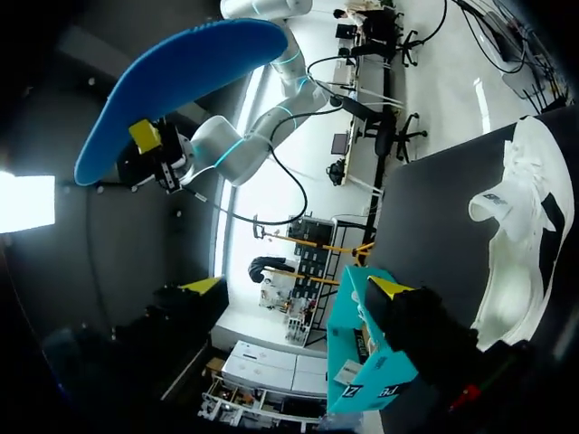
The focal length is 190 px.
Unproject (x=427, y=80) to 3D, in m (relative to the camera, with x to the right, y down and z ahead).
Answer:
(1.543, -1.524, 1.385)

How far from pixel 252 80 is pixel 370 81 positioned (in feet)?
6.833

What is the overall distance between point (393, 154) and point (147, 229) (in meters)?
3.947

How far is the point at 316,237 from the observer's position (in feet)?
9.084

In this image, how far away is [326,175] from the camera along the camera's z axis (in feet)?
9.906

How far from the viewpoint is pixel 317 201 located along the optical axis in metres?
3.089

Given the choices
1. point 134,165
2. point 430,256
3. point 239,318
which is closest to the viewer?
point 134,165

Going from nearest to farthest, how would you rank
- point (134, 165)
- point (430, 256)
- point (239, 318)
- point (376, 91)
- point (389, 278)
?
point (134, 165)
point (430, 256)
point (389, 278)
point (376, 91)
point (239, 318)

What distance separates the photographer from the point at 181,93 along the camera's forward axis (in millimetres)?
116

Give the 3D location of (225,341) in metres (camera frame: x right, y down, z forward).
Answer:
(-1.344, 2.536, 2.954)

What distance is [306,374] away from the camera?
224.8 cm

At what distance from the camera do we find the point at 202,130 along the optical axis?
14.29 inches

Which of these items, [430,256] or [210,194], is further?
[210,194]

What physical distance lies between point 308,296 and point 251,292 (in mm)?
1222

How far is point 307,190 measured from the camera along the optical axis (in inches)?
121.58

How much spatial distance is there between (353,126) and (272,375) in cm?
394.2

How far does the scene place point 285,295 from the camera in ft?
10.908

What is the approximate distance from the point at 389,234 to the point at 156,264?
3339mm

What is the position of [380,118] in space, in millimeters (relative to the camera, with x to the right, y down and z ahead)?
(1010, -1096, 1873)

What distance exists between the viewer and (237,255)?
11.106 ft

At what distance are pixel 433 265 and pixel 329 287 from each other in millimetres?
3143

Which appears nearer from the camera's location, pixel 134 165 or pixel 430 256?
pixel 134 165
